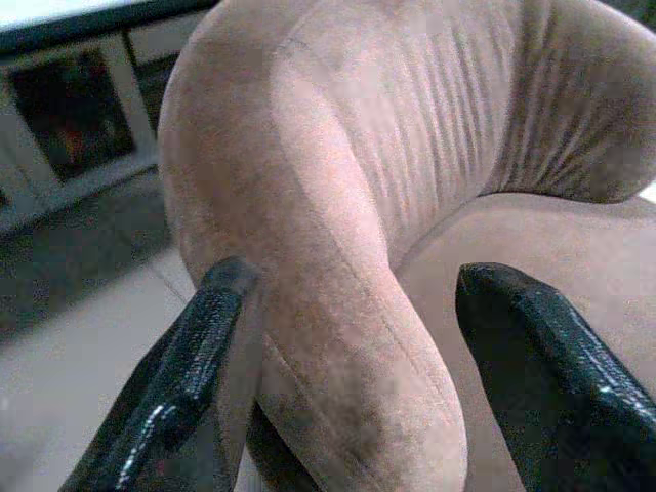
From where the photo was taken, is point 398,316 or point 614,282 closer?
point 398,316

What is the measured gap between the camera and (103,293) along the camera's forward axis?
98.8cm

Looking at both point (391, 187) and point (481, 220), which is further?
point (481, 220)

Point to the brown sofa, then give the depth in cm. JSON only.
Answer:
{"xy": [338, 204], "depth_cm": 30.2}

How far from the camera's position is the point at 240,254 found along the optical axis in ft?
0.835

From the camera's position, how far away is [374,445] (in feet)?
0.756

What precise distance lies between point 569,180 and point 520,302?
74.6cm

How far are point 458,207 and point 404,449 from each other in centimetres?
50.1

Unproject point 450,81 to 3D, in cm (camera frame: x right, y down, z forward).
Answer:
(16.5, -21.5, 55.6)

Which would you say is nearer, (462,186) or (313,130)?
(313,130)

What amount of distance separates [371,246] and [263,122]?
119 mm

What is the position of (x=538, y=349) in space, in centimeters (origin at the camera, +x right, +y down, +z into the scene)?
(3.4, 1.7, 6.8)

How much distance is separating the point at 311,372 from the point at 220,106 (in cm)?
20.1

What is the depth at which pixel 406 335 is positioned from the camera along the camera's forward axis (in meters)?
0.265

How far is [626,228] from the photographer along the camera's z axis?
65.2 centimetres

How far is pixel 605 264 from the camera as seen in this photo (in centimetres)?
57.8

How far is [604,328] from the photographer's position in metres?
0.498

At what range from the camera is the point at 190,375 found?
0.199ft
